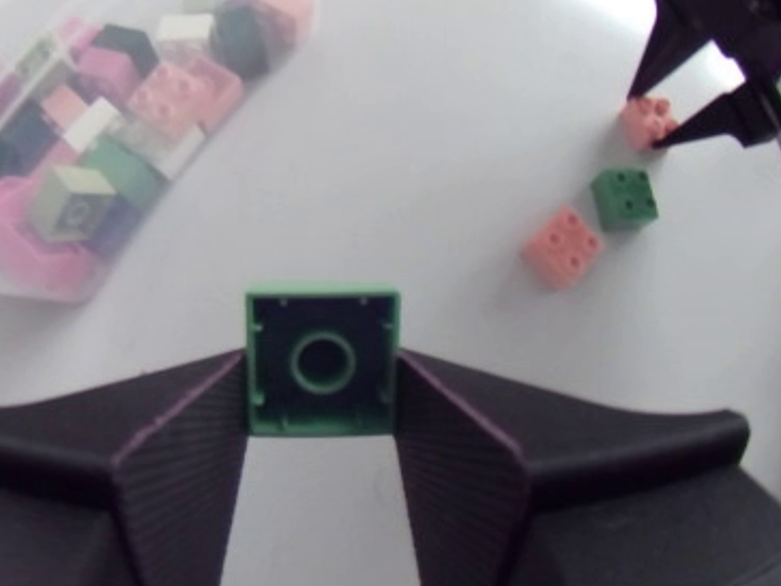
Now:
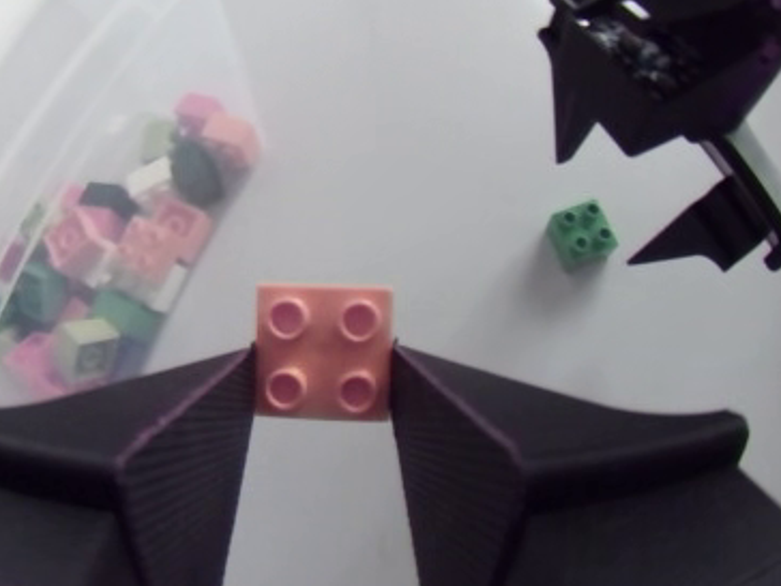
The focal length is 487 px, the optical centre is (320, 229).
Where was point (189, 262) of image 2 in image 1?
[209, 130]
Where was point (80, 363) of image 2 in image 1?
[62, 219]
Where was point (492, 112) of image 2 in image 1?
[555, 62]
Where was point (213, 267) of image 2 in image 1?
[231, 143]
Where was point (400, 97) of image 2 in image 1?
[465, 20]
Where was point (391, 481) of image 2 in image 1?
hidden
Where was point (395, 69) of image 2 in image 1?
out of view
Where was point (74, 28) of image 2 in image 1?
out of view
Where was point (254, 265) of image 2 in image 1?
[280, 149]
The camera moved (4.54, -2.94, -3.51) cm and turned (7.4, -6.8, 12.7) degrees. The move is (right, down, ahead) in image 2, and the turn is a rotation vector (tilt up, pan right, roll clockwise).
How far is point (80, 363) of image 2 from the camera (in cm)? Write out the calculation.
In image 1: (62, 219)
Lens distortion: too large to triangulate
Depth ≈ 22.9 cm
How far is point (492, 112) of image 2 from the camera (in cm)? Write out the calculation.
In image 1: (555, 62)
Lens distortion: too large to triangulate
Depth ≈ 31.0 cm
